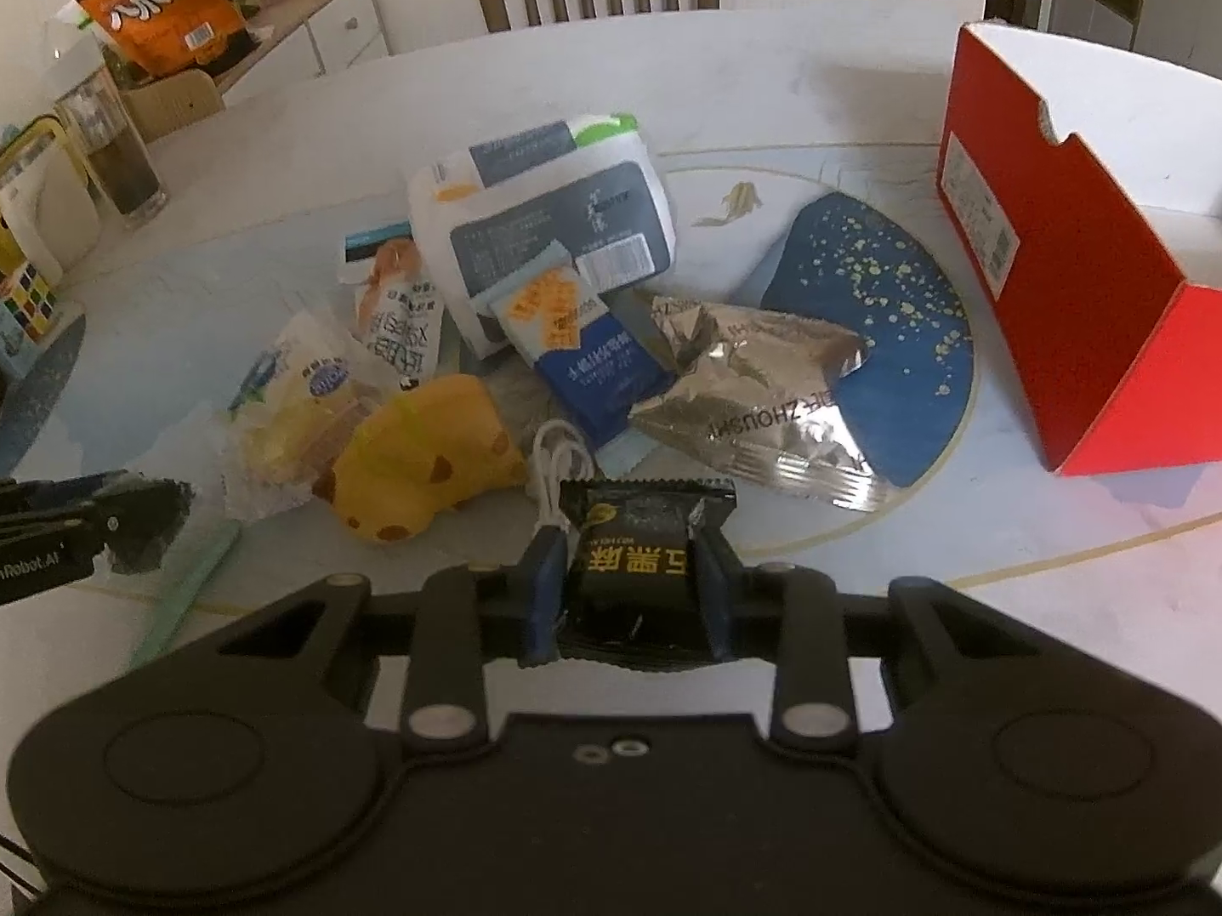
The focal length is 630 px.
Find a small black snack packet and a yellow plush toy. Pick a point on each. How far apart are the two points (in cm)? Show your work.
Small black snack packet: pixel (633, 611), depth: about 12.8 cm
Yellow plush toy: pixel (440, 446), depth: about 20.9 cm
Difference across the image: about 7.2 cm
Depth difference = 20.9 - 12.8 = 8.1 cm
Straight-line distance = sqrt(difference across the image^2 + depth difference^2) = sqrt(7.2^2 + 8.1^2) = 10.8 cm
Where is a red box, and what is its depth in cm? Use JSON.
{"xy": [1111, 203], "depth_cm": 16.5}
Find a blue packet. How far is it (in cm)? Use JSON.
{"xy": [548, 311], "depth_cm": 25.4}
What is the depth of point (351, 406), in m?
0.230
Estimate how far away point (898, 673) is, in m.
0.078
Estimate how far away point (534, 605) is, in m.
0.098
